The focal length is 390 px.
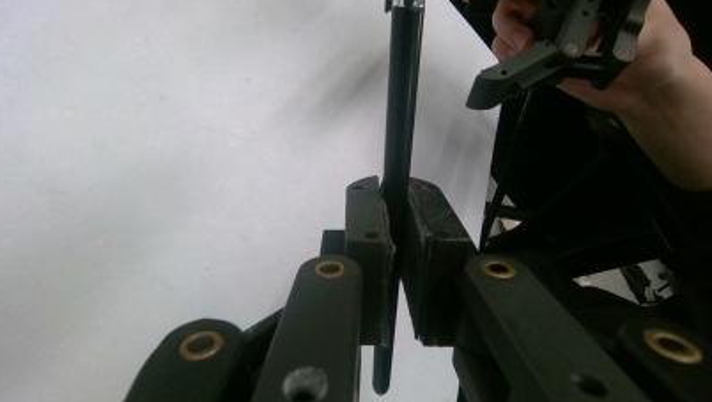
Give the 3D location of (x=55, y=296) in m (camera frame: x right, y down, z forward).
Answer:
(-0.091, 0.029, 0.114)

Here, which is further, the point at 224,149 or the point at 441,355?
the point at 441,355

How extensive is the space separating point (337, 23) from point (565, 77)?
0.534 feet

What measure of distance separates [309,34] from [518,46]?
0.134m

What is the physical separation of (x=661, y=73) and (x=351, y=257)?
0.277m

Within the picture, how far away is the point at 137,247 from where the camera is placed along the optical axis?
135mm

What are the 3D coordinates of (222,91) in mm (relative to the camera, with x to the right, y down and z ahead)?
(-66, -54, 188)

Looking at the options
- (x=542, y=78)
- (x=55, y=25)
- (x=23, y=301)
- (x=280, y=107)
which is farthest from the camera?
(x=280, y=107)

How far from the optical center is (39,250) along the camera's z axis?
0.383 feet

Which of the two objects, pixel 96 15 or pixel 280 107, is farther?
pixel 280 107

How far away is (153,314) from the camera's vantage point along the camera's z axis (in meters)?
0.129

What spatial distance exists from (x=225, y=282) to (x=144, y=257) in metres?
0.031

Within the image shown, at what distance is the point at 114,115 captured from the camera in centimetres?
14.9

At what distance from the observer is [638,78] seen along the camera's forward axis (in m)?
0.254

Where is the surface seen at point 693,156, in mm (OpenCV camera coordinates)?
(265, -35, 304)

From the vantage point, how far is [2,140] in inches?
4.82

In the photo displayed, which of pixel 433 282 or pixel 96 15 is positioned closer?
pixel 433 282

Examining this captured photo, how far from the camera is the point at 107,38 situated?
0.161m

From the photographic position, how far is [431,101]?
0.321 metres

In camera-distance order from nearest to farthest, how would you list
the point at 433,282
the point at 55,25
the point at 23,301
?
1. the point at 433,282
2. the point at 23,301
3. the point at 55,25

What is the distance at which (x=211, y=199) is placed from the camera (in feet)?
0.528

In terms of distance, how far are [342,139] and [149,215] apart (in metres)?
0.120

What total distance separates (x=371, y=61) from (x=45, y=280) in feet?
0.785
